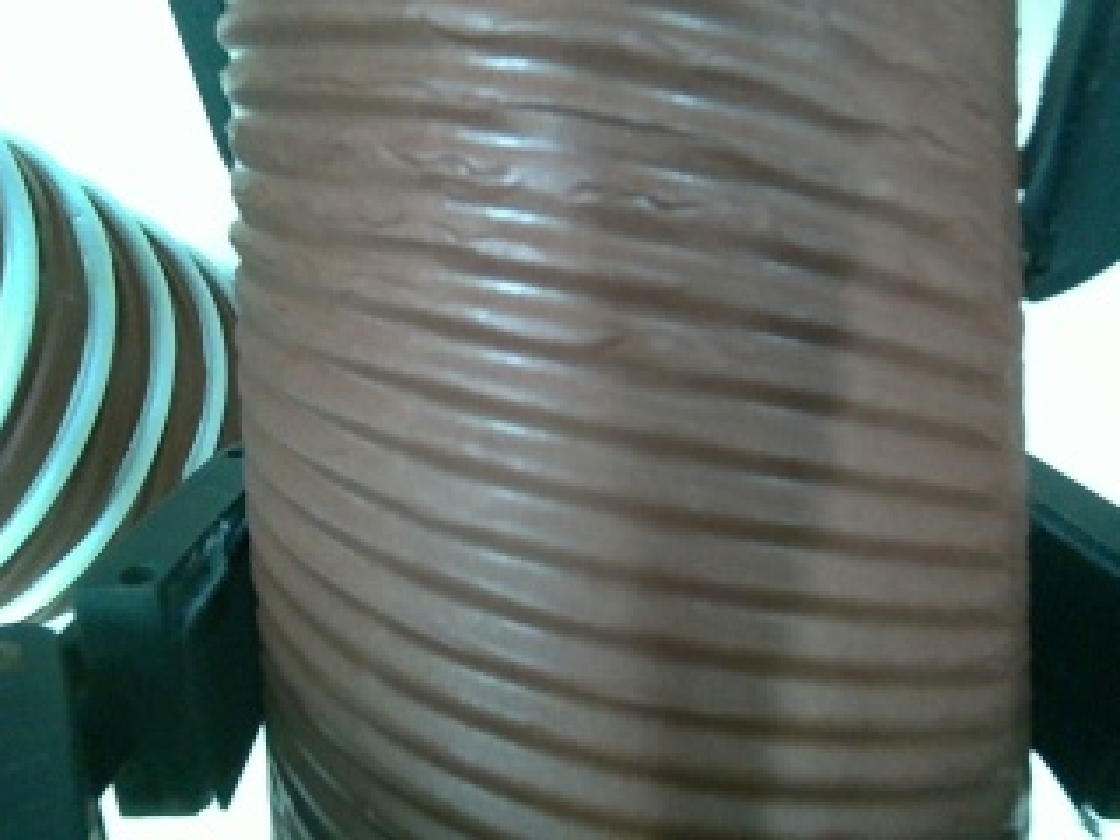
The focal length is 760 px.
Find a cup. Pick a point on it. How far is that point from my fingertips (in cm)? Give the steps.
Where the fingertips would meet: at (600, 471), depth ≈ 11.4 cm
Cup: at (635, 435), depth ≈ 4.7 cm
Ahead = object depth − fingertip depth = 4.7 − 11.4 = -6.7 cm
Right of the fingertips ≈ -0.3 cm
Down from the fingertips ≈ -0.7 cm
Total distance = √(ahead² + right² + down²) = √((-6.7)² + (-0.3)² + (-0.7)²) = 6.7 cm
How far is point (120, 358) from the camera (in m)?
0.119
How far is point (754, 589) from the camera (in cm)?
4.8
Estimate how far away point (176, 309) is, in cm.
13.4
